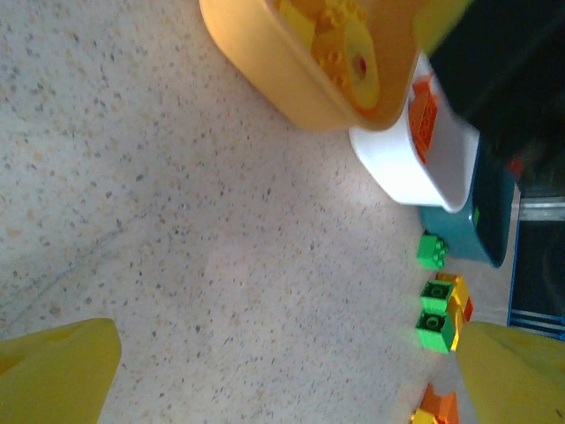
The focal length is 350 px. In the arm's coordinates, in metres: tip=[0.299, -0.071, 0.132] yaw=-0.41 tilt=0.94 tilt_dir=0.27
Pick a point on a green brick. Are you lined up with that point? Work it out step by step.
Green brick: at (434, 326)
Where the gripper would land if it went straight down: (118, 285)
Offset right in the image ~ 0.353 m
Offset up in the image ~ -0.083 m
Image right, in the arm's axes = (cos(yaw), sin(yaw)) = (cos(-0.41), sin(-0.41)) = (0.917, -0.399)
Image up, in the arm's axes = (-sin(yaw), cos(yaw)) = (0.399, 0.917)
Move = offset right * image right + offset up * image up = 0.353 * (0.917, -0.399) + (-0.083) * (0.399, 0.917) = (0.291, -0.217) m
Target = tip + move = (0.299, -0.071) + (0.291, -0.217) = (0.590, -0.288) m
Distance to move = sqrt(0.291**2 + (-0.217)**2) = 0.363 m
Lined up (within 0.02 m)? 0.363 >= 0.02, so no
